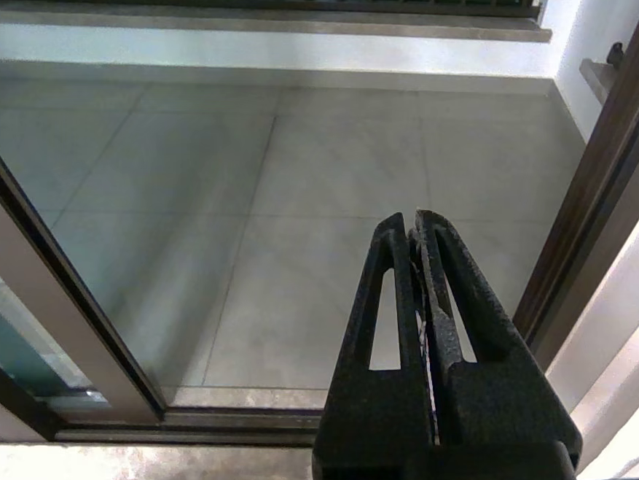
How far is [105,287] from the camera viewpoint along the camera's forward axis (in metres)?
1.419

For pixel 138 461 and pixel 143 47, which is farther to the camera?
pixel 143 47

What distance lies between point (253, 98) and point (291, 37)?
0.292 metres

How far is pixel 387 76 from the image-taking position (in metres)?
1.983

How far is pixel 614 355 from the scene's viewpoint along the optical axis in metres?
0.517

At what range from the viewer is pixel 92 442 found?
1.114 meters

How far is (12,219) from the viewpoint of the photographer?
2.171 feet

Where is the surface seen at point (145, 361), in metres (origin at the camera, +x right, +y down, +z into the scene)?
(-0.440, 0.309, 1.261)

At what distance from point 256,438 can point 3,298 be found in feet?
1.827

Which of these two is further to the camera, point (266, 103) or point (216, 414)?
point (266, 103)

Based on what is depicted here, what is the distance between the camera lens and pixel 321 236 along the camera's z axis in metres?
1.475

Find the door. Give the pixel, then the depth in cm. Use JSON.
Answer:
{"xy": [17, 267], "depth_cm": 73.9}

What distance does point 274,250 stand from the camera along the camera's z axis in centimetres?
145.4

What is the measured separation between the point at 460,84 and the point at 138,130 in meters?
1.299

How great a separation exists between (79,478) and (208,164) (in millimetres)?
1025

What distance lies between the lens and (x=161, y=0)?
207.6 centimetres

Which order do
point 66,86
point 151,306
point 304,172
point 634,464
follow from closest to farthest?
point 634,464 → point 151,306 → point 304,172 → point 66,86

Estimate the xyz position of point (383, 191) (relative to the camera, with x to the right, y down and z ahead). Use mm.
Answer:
(217, -165, 1585)
